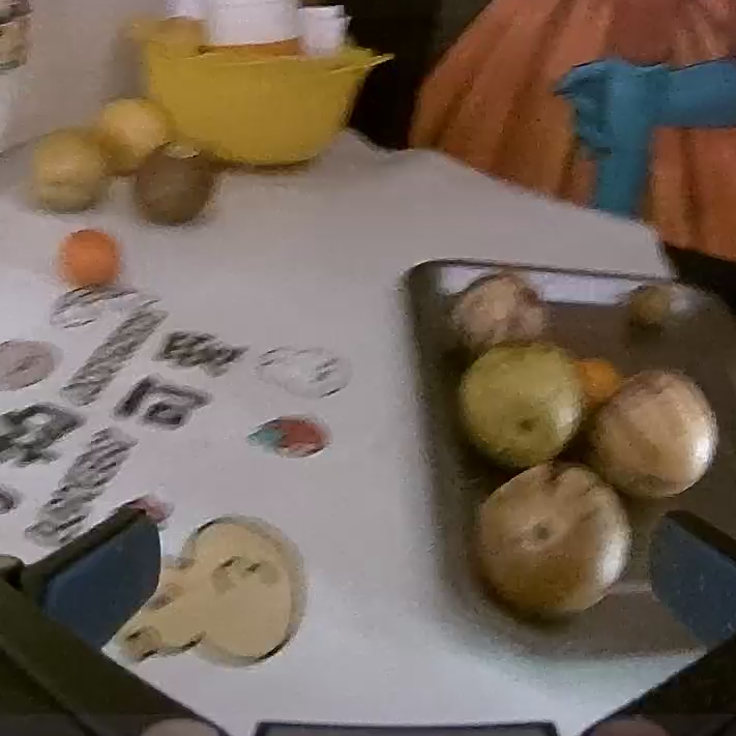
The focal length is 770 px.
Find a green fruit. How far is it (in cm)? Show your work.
Location: (520, 406)
Opposite edges: (457, 414), (584, 399)
Span in the image = sqrt((584 - 457)^2 + (414 - 399)^2) = 128 px
Physical span: about 5.1 cm
Distance = focal length * physical span / span in the image = 770 * 5.1 / 128 = 30.7 cm
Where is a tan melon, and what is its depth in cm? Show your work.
Location: (554, 538)
Opposite edges: (493, 594), (611, 488)
Span in the image = sqrt((611 - 493)^2 + (594 - 488)^2) = 159 px
Physical span: about 5.1 cm
Distance = focal length * physical span / span in the image = 770 * 5.1 / 159 = 24.7 cm
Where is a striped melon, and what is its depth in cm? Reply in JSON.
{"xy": [652, 431], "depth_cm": 29.0}
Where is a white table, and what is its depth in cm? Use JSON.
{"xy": [294, 234], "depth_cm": 50.1}
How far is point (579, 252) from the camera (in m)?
0.586
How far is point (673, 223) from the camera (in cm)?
95.3
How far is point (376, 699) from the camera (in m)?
0.204
